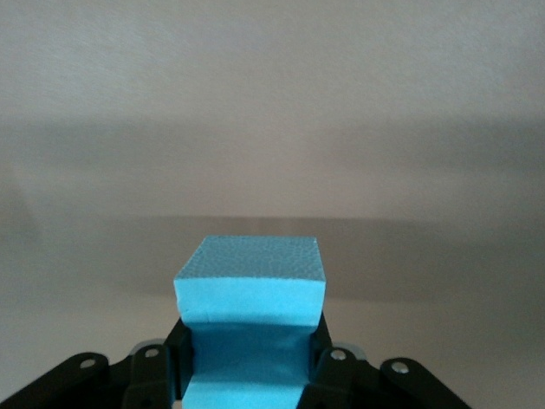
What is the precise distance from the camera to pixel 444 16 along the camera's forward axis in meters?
0.19

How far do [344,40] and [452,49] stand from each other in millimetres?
65

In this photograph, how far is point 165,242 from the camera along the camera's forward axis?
0.25 metres

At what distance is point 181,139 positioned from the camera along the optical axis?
225mm

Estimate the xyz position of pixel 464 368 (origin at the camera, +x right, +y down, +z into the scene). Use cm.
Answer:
(15.5, 13.3, 26.6)

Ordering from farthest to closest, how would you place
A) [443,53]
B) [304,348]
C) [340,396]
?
[443,53]
[304,348]
[340,396]

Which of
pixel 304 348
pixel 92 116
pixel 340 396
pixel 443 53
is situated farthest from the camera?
pixel 92 116

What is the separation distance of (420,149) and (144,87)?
183 mm

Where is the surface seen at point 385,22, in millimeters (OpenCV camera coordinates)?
(66, -107, 197)

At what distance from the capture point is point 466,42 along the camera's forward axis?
19.7 centimetres

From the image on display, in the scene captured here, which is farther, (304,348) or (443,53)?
(443,53)

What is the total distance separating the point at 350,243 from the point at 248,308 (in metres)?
0.13

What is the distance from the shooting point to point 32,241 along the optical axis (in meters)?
0.26

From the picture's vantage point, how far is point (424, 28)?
0.644ft

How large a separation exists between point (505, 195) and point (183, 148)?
0.22 m

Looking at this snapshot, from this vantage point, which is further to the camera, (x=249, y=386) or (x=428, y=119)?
(x=428, y=119)

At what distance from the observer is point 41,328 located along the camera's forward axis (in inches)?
11.06

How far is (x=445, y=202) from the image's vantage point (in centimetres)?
22.7

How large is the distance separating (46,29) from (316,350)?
24.2cm

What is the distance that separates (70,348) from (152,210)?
0.504 ft

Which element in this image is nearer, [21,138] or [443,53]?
[443,53]

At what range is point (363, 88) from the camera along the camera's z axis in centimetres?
20.9

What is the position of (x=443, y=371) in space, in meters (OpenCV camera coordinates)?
(0.139, 0.136, 0.268)
